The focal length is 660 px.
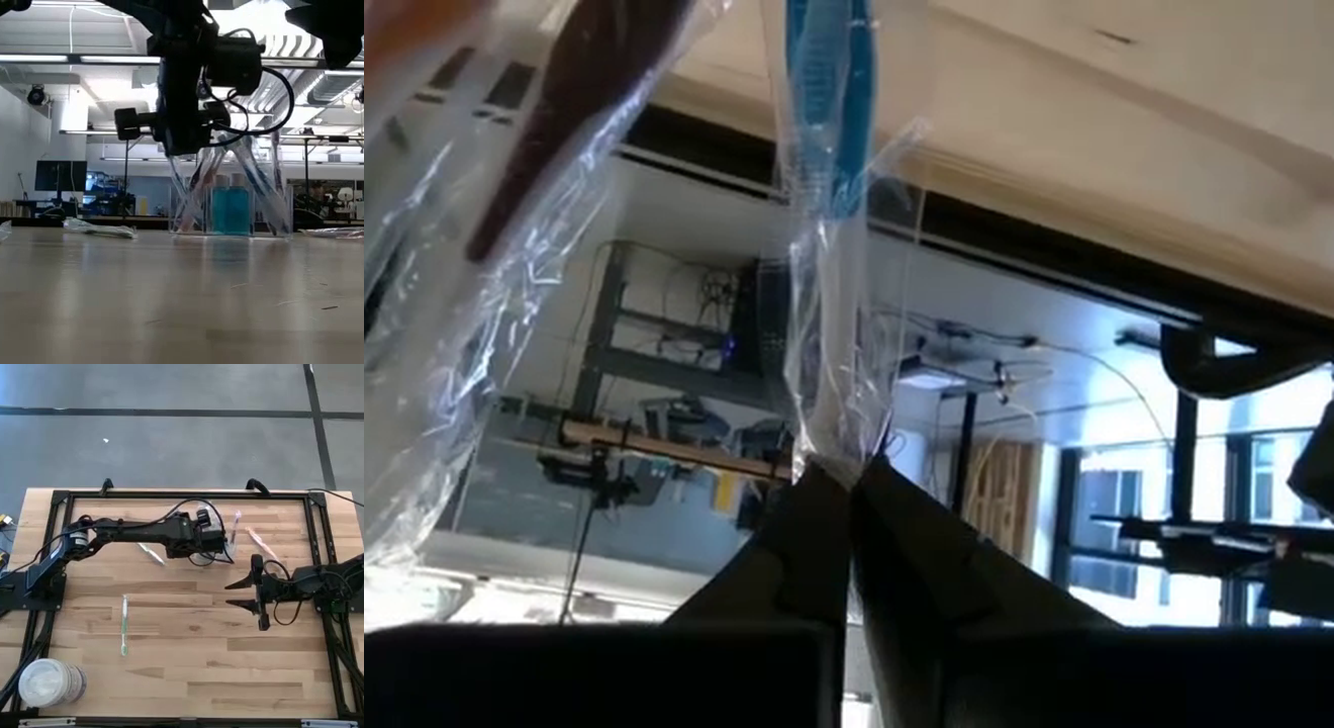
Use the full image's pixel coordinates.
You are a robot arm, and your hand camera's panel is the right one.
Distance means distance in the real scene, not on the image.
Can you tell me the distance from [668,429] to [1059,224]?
327.2 cm

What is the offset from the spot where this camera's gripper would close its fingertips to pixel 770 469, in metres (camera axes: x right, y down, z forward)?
(-0.330, 0.421, 2.596)

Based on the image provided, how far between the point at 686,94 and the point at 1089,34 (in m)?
0.140

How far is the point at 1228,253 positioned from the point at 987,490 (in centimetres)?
454.3

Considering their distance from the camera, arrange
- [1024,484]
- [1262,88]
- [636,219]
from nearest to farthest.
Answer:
1. [1262,88]
2. [636,219]
3. [1024,484]

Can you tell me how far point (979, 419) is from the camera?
4.138 m

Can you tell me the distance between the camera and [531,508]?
3317mm

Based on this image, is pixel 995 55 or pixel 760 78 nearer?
pixel 995 55

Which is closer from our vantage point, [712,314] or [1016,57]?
[1016,57]

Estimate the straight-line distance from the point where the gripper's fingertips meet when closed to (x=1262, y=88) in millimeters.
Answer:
179

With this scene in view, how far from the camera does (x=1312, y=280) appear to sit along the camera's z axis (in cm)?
30.9

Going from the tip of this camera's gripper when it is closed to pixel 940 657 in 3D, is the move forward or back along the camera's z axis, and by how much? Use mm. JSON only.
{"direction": "back", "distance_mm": 45}

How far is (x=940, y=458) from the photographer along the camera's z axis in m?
4.171

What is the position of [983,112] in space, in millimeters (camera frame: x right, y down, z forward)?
(46, -86, 228)

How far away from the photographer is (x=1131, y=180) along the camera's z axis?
0.842 ft

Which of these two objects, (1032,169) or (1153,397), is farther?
(1153,397)

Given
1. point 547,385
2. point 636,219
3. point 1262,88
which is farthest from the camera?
point 547,385

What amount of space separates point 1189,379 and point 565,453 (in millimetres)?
2850

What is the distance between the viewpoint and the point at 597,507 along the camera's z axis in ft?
9.967

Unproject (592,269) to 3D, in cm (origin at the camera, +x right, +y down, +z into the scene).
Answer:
(-116.3, -42.6, 289.8)

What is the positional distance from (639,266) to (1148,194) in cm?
275.6

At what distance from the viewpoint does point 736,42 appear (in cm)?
21.4

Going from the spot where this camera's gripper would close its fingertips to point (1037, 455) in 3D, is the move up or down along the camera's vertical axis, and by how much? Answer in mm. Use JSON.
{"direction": "down", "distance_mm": 605}

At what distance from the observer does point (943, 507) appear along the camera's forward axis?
3.21 inches

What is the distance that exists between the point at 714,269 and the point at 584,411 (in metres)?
0.850

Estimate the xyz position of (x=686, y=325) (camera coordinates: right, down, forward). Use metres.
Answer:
(-0.709, -0.161, 2.802)

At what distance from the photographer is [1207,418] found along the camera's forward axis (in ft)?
10.969
